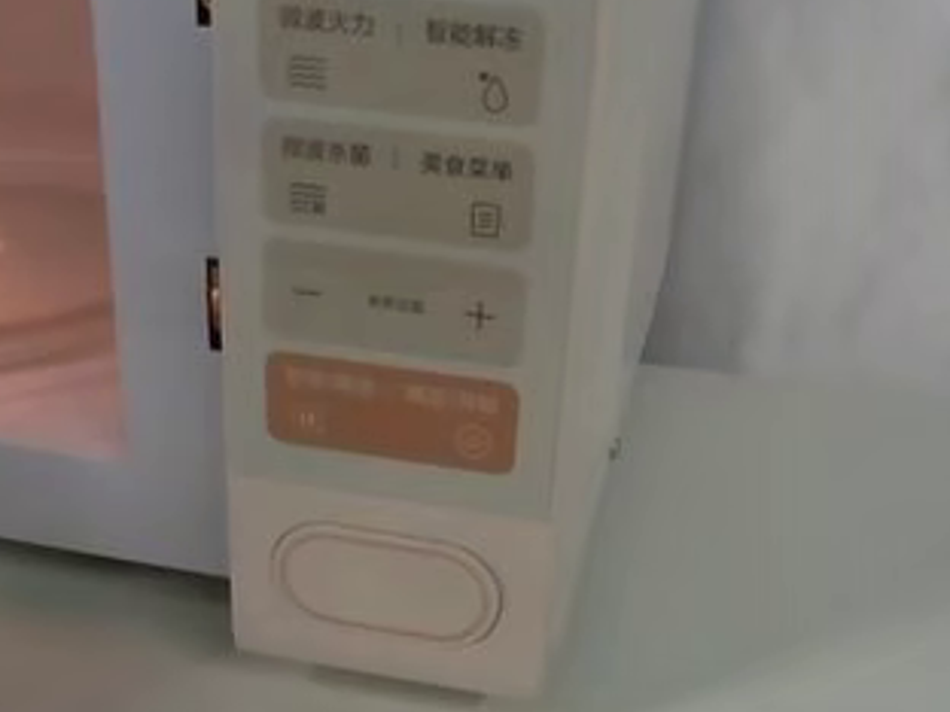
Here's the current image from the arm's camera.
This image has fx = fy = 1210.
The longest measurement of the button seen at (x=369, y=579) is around 56mm.
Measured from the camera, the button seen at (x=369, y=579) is 291mm away.
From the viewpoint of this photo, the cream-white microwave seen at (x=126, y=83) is 252mm away.
